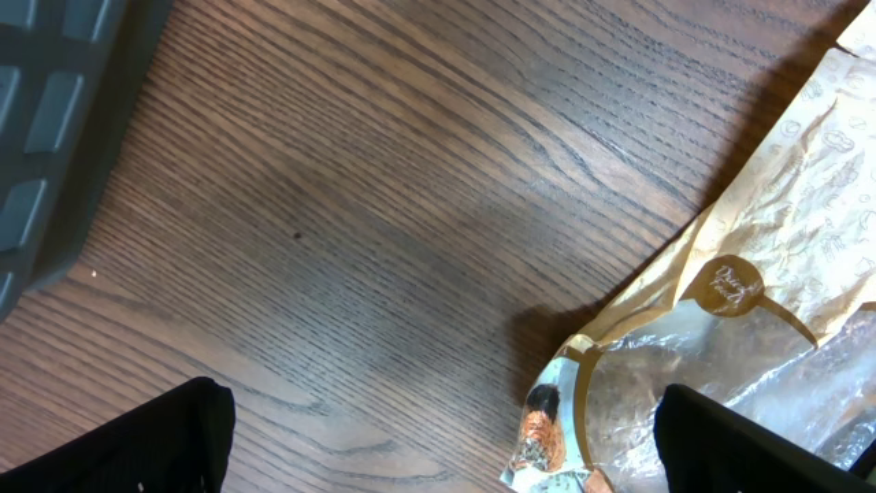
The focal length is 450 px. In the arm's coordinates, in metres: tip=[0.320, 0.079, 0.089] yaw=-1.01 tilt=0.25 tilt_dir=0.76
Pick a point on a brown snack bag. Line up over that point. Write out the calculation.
Brown snack bag: pixel (737, 322)
Spot straight below the gripper: (450, 278)
Offset right in the image ≈ 0.106 m
Offset up in the image ≈ -0.006 m
Image right, in the arm's axes = (cos(yaw), sin(yaw)) = (cos(-1.01), sin(-1.01)) = (0.532, -0.847)
Image up, in the arm's axes = (-sin(yaw), cos(yaw)) = (0.847, 0.532)
Move = offset right · image right + offset up · image up = 0.106 · (0.532, -0.847) + (-0.006) · (0.847, 0.532) = (0.051, -0.093) m
New position = tip + move = (0.320, 0.079) + (0.051, -0.093) = (0.371, -0.014) m
Distance to move = √(0.051² + (-0.093)²) = 0.106 m
Lined up already (within 0.02 m)? 0.106 ≥ 0.02, so no
